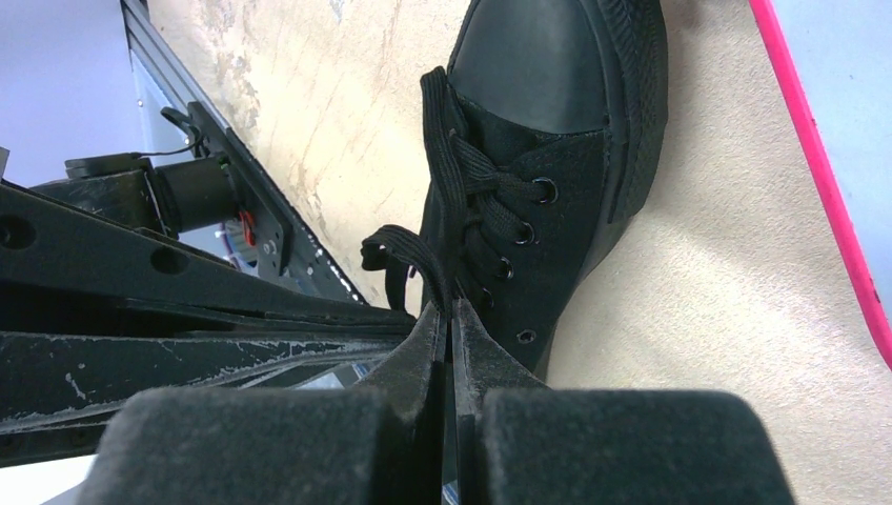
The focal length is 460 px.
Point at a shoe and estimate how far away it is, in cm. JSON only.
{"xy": [546, 113], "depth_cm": 13.9}
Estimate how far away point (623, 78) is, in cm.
12.8
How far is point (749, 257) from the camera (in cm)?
15.0
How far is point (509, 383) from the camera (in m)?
0.080
